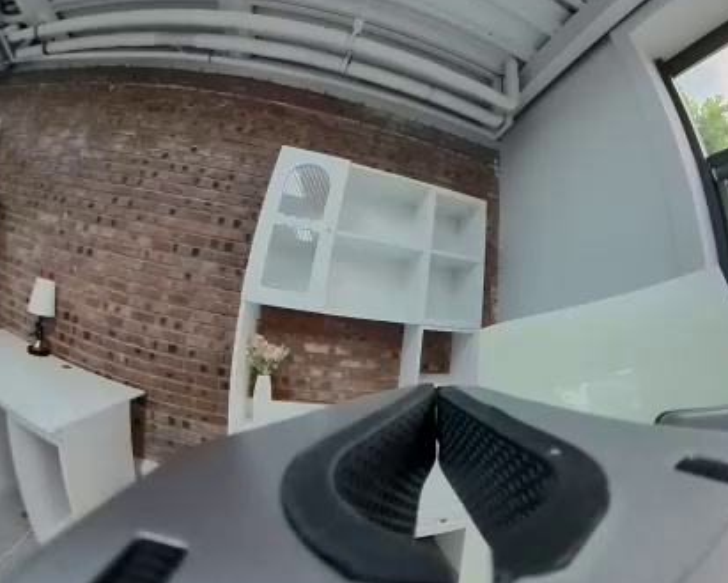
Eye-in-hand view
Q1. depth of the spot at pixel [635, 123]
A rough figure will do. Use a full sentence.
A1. Relative to the camera, the spot at pixel [635, 123] sits at a depth of 0.64 m.

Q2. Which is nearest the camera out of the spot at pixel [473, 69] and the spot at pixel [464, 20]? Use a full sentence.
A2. Of the spot at pixel [473, 69] and the spot at pixel [464, 20], the shallower in depth is the spot at pixel [464, 20].

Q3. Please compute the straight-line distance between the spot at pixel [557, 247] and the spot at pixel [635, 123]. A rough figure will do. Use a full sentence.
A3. A straight line from the spot at pixel [557, 247] to the spot at pixel [635, 123] would be 0.73 m long.

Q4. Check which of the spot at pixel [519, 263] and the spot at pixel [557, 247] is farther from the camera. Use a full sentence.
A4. Checking the spot at pixel [519, 263] against the spot at pixel [557, 247], the farther from the camera turns out to be the spot at pixel [519, 263].

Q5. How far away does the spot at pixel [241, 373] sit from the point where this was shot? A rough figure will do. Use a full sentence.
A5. The distance between the lens and the spot at pixel [241, 373] is 1.09 m.

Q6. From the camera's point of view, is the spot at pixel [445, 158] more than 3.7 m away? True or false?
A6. false

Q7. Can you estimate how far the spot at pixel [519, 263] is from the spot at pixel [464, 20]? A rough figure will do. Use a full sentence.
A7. A straight line from the spot at pixel [464, 20] to the spot at pixel [519, 263] would be 1.57 m long.

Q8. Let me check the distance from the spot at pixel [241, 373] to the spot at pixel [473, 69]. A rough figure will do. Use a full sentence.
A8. Measured point to point, the spot at pixel [241, 373] and the spot at pixel [473, 69] are 2.26 m apart.

